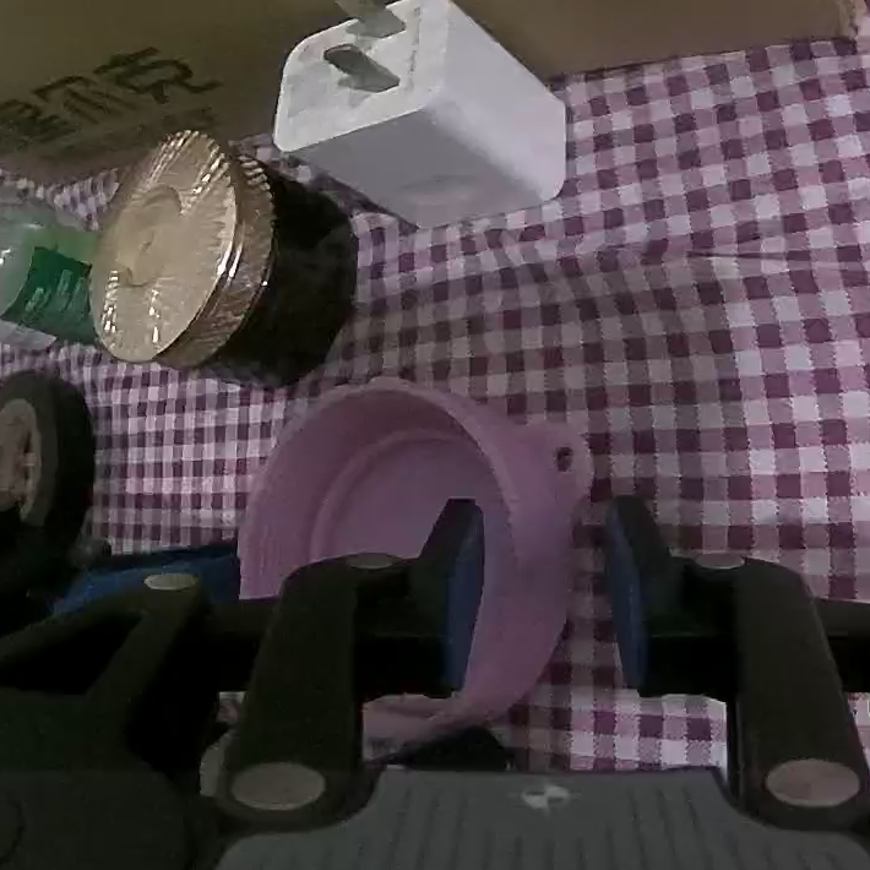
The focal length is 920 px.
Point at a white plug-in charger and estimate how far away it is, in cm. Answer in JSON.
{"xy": [401, 99], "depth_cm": 16.0}
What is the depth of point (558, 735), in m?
0.158
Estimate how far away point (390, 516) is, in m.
0.172
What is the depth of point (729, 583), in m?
0.095
